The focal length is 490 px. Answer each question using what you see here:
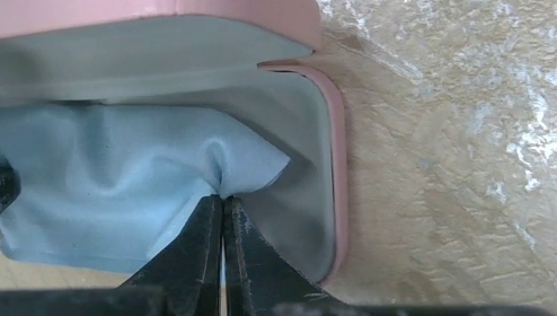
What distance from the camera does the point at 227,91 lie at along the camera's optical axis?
156 millimetres

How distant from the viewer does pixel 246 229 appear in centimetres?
11.3

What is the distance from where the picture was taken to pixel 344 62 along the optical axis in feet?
0.496

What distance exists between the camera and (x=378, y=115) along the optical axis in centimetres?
15.1

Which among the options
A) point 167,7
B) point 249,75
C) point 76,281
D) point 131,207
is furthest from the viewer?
point 76,281

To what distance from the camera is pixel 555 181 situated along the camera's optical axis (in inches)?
5.46

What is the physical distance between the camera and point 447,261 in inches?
5.96

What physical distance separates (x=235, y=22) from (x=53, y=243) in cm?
14.3

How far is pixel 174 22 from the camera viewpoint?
8.2 cm

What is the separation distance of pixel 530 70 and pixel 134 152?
0.121 m

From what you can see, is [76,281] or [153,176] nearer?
[153,176]

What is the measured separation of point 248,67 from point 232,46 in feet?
0.111

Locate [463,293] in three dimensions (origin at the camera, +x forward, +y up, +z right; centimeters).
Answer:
(15.1, -4.0, 5.4)

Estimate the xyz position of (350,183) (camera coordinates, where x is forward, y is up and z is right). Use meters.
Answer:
(0.157, -0.008, 0.022)

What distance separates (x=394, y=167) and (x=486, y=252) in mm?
35

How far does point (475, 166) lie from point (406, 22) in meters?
0.045

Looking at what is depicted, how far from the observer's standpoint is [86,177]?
6.81 inches

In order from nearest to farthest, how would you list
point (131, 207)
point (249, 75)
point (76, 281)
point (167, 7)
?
point (167, 7)
point (249, 75)
point (131, 207)
point (76, 281)

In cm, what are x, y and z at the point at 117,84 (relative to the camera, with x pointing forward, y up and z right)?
(16.5, 2.6, -5.6)

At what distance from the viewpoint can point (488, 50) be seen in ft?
0.453

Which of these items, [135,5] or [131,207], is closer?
[135,5]

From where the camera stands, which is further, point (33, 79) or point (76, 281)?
point (76, 281)
